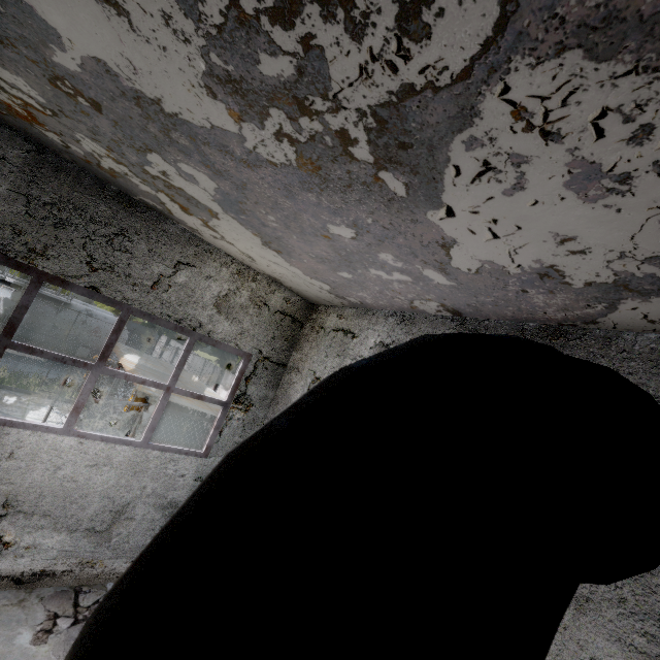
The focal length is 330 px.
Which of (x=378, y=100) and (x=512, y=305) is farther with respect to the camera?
(x=512, y=305)

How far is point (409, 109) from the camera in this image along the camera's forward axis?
2109 millimetres

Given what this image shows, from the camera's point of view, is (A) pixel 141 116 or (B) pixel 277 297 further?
(B) pixel 277 297

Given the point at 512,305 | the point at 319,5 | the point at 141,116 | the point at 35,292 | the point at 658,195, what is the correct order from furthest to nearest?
the point at 35,292
the point at 512,305
the point at 141,116
the point at 658,195
the point at 319,5

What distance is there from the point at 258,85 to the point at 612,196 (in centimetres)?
253

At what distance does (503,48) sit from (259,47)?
1450mm

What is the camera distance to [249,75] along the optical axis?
2340 mm

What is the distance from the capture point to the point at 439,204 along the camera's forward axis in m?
2.89

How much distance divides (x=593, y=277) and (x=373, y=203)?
7.06 ft

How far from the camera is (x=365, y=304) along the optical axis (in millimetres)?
6828

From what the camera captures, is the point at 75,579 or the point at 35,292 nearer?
the point at 35,292

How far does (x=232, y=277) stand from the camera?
7238mm

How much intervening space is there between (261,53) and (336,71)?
521 mm

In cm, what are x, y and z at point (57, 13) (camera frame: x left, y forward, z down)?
(204, 247, -237)

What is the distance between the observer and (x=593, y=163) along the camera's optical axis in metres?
1.98

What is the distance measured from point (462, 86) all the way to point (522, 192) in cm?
94

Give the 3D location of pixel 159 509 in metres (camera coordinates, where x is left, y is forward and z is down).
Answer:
(3.54, 6.84, 3.73)

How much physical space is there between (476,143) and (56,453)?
7481mm

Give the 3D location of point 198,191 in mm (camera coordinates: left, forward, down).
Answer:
(1826, 4582, -1926)

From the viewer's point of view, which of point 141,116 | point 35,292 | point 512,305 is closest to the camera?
point 141,116

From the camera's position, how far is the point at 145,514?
22.0 ft

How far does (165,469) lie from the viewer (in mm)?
6832

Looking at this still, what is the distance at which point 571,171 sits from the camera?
6.86ft
